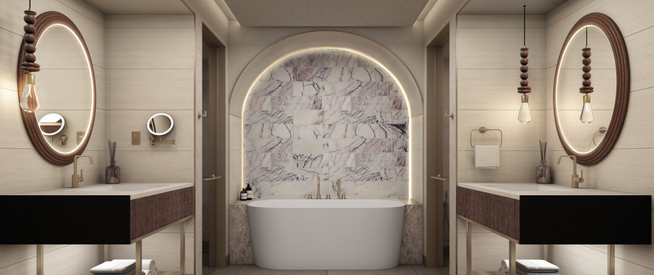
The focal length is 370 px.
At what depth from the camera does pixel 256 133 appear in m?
4.28

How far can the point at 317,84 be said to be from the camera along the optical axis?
14.1ft

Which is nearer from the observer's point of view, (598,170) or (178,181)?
(598,170)

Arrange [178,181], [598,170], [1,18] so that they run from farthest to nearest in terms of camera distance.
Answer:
[178,181], [598,170], [1,18]

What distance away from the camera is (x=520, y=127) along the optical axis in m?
2.92

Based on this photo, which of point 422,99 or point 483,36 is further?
point 422,99

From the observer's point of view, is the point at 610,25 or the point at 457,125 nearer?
the point at 610,25

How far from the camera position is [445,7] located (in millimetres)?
3285

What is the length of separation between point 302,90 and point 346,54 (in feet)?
2.18

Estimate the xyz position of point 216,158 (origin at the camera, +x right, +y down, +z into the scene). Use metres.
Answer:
(-1.14, 0.22, 3.81)

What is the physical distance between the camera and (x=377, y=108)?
4.28 m

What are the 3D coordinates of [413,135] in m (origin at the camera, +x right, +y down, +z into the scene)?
(0.97, -0.03, 4.14)

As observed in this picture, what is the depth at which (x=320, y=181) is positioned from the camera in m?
4.27

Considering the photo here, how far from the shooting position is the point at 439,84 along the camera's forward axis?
12.7 feet

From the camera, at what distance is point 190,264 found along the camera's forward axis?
2945 mm

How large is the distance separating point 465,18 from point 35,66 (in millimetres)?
2879

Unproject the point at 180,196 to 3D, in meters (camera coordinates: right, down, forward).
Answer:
(-1.06, 0.43, 2.68)

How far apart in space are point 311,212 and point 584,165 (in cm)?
223

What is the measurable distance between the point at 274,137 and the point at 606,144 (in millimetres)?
3079

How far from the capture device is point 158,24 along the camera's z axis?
2908mm

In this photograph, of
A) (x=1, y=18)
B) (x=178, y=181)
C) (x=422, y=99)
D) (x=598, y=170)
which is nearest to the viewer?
(x=1, y=18)

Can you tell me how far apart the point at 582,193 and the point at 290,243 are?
2.45 meters

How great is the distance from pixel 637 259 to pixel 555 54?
4.97ft
